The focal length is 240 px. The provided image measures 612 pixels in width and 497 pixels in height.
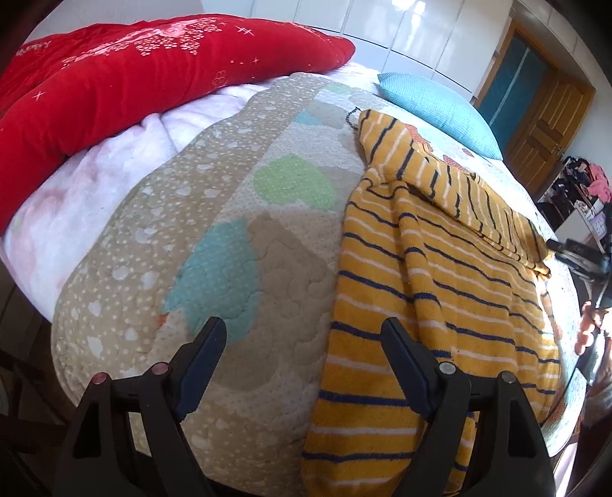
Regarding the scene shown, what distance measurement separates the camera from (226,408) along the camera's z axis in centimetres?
10.3

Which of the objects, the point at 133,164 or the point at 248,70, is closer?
the point at 133,164

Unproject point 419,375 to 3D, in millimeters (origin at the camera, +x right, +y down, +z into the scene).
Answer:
(42, 43, 69)

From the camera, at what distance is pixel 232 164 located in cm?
21.5

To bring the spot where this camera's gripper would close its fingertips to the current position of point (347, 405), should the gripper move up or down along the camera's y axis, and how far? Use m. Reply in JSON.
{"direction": "down", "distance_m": 0.048}

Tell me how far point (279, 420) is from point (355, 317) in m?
0.08

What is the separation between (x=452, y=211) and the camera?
240 mm

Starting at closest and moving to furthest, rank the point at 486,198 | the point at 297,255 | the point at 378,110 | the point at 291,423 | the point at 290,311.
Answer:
the point at 291,423 < the point at 290,311 < the point at 297,255 < the point at 486,198 < the point at 378,110

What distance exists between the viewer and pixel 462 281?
0.19 m

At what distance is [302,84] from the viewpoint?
0.44m

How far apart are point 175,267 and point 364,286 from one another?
0.13 meters

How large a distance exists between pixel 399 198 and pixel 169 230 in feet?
0.67

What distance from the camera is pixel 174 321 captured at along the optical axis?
0.12 m

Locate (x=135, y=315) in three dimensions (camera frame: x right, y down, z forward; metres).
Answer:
(-0.101, 0.036, 0.113)

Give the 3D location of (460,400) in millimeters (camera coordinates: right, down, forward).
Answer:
(49, 45, 51)

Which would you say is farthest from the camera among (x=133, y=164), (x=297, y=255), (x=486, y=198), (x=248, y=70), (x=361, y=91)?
(x=361, y=91)

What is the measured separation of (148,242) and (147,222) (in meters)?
0.02

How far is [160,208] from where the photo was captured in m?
0.16

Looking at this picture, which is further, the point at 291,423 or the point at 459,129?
the point at 459,129

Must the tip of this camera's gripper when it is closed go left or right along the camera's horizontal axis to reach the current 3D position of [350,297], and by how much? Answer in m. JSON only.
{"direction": "right", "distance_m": 0.030}

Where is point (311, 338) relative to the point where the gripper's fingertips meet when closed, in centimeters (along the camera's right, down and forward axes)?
(0.5, 1.5, 0.3)

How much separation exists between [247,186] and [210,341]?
149 millimetres

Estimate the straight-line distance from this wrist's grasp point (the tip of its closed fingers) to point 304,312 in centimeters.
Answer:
1.2

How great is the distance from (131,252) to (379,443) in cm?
20.3

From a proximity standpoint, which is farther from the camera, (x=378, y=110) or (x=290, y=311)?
(x=378, y=110)

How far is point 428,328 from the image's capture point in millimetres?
132

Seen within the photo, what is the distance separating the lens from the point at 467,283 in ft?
0.61
